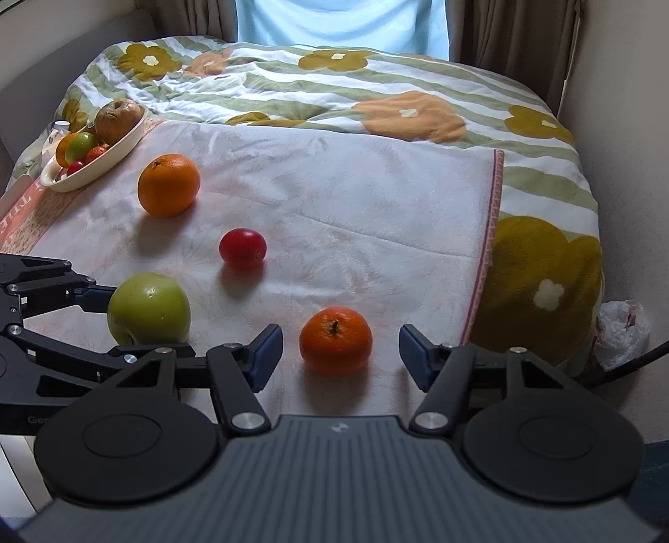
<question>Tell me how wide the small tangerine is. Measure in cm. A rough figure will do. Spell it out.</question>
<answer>four centimetres</answer>
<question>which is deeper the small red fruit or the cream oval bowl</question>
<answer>the cream oval bowl</answer>
